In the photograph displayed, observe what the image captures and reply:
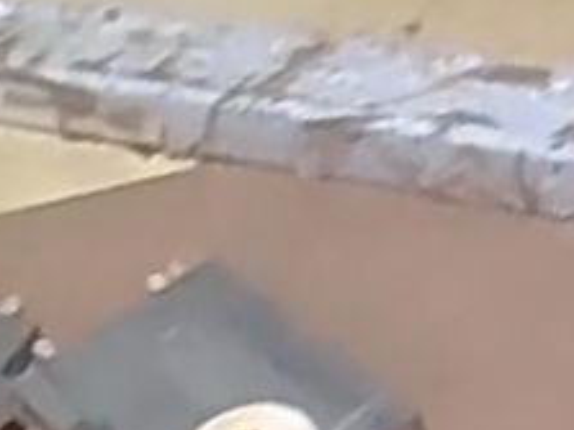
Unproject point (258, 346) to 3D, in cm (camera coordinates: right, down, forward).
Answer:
(-1.3, 6.0, 77.9)

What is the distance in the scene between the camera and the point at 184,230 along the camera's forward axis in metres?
0.874

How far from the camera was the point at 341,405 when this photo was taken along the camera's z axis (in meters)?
0.737

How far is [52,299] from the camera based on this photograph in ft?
2.754

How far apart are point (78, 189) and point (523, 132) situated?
25.2 cm

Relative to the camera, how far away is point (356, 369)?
75.6 cm

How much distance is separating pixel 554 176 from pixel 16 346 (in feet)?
0.888

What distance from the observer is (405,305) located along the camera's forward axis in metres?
0.797

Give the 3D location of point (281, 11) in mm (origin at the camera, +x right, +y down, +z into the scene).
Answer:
(-3, -130, 1079)

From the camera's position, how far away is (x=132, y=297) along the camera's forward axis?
2.735ft

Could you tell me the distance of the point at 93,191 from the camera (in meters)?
0.924

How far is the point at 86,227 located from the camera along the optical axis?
890 mm

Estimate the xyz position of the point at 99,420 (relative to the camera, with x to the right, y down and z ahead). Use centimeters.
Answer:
(-8.2, 9.1, 75.3)

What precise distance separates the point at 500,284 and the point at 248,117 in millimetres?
179

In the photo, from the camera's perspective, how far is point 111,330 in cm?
80.9
